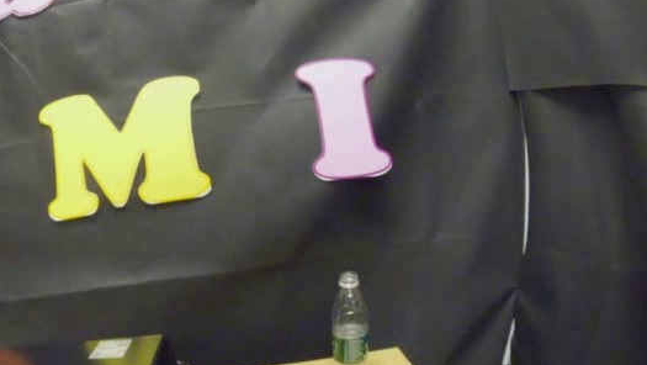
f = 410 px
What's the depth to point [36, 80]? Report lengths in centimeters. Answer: Around 68.9 cm.
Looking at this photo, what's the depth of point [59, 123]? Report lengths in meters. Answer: Around 0.714 m.
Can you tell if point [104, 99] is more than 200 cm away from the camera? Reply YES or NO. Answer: NO.
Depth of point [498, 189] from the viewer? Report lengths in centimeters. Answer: Around 91.8 cm.
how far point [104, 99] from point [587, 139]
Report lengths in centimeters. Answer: Around 103.4 cm.
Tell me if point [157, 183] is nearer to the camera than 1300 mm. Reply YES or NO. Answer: YES.
